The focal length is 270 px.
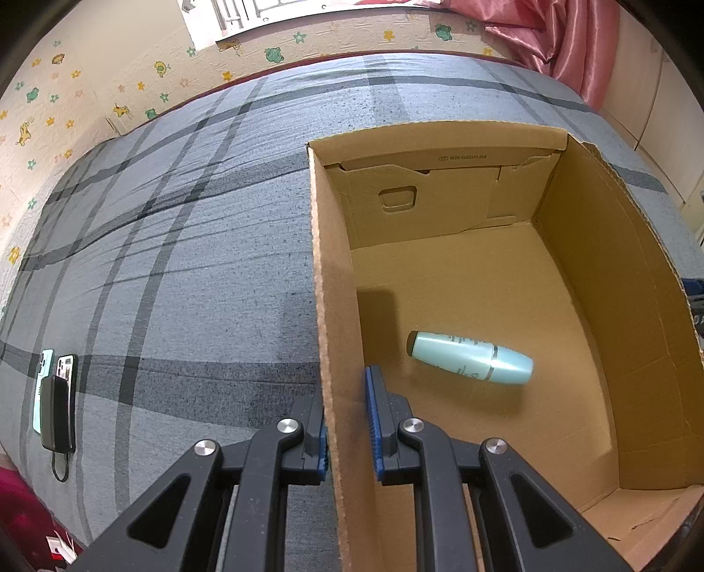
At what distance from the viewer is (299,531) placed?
0.140 m

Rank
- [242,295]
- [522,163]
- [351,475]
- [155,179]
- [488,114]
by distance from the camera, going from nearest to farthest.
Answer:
[351,475] < [522,163] < [242,295] < [488,114] < [155,179]

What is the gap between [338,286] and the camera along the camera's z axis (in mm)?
123

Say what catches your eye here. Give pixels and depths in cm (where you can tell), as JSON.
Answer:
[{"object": "mint bottle", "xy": [471, 357], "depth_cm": 15.9}, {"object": "cardboard box", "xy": [638, 317]}]

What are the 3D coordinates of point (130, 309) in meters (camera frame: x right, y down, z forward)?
(-0.267, 0.006, 0.256)

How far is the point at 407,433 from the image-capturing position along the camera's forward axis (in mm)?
75

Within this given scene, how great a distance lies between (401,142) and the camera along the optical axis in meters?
0.155

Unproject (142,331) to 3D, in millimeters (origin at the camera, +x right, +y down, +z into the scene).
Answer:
(-229, 30, 238)

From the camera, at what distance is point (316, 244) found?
11.1 cm

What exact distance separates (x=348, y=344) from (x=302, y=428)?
0.046m

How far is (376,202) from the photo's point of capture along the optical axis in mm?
200

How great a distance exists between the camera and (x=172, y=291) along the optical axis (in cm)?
25.8

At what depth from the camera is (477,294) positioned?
205 millimetres

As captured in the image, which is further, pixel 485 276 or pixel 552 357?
pixel 485 276

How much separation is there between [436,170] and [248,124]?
0.433 m

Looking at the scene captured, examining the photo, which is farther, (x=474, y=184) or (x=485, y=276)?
(x=485, y=276)

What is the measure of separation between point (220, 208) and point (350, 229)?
7.92 inches

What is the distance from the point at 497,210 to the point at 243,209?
0.283 m
